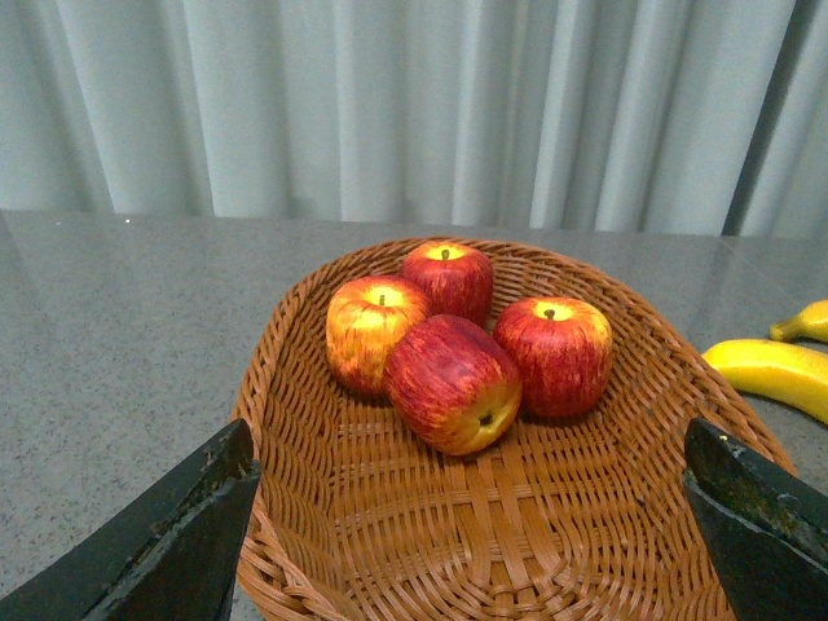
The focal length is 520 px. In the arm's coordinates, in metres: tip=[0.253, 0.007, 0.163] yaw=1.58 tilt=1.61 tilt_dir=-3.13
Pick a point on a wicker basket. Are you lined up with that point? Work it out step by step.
Wicker basket: at (296, 428)
Going straight down, the gripper lands: below the image
Offset right in the image ~ -0.068 m
Offset up in the image ~ 0.131 m
Image right, in the arm's axes = (cos(yaw), sin(yaw)) = (cos(1.58), sin(1.58)) = (-0.009, 1.000)
Image up, in the arm's axes = (-sin(yaw), cos(yaw)) = (-1.000, -0.009)
Move = offset right * image right + offset up * image up = -0.068 * (-0.009, 1.000) + 0.131 * (-1.000, -0.009) = (-0.130, -0.069) m
Goal = tip + move = (0.253, 0.007) + (-0.130, -0.069) = (0.123, -0.062) m
Length of the move = sqrt((-0.130)**2 + (-0.069)**2) = 0.147 m
Lined up (within 0.02 m)? 0.147 >= 0.02, so no
